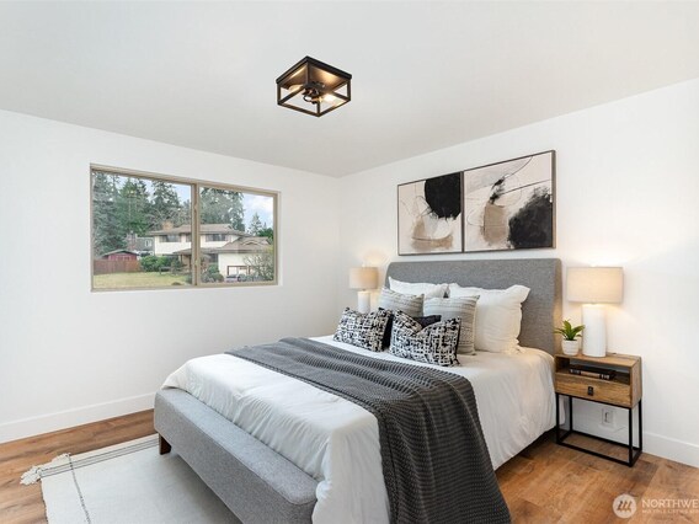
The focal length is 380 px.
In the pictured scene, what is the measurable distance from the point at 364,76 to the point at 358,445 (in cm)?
213

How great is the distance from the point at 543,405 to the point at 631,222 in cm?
146

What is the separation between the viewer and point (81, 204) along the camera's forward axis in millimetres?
3124

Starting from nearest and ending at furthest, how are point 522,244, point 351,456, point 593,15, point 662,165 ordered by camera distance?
point 351,456 → point 593,15 → point 662,165 → point 522,244

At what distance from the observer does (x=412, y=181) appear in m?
4.17

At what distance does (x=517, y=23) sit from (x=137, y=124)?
2885mm

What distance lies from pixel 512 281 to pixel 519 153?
43.9 inches

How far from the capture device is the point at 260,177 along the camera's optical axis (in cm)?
430

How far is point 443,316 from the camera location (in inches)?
114

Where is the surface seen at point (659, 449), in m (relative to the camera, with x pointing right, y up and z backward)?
(2.11, -1.29, -2.70)

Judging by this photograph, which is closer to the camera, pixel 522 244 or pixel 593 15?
pixel 593 15

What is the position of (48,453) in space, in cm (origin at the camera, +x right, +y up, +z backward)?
(-215, -137, -260)

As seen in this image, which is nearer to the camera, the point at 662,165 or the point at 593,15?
the point at 593,15

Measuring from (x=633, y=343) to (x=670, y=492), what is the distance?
0.93 m

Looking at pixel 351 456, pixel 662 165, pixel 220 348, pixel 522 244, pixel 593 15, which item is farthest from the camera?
pixel 220 348

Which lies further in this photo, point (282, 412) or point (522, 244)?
point (522, 244)

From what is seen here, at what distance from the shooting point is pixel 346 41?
80.3 inches

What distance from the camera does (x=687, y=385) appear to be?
2606 mm

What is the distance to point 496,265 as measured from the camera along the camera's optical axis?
3381mm

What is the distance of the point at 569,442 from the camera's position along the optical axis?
289cm

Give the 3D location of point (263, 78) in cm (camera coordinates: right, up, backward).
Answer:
(-55, 118, -241)

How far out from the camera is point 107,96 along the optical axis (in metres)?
2.60

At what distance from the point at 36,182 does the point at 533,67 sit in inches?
146
